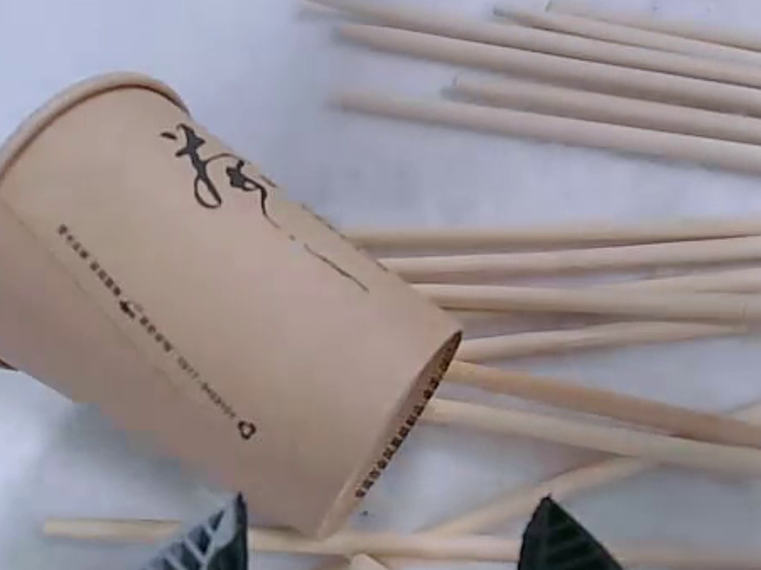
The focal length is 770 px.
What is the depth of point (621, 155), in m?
0.18
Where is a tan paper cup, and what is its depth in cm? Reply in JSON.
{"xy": [132, 267], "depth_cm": 12.3}
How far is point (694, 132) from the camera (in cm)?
17.8
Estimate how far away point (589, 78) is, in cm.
18.6
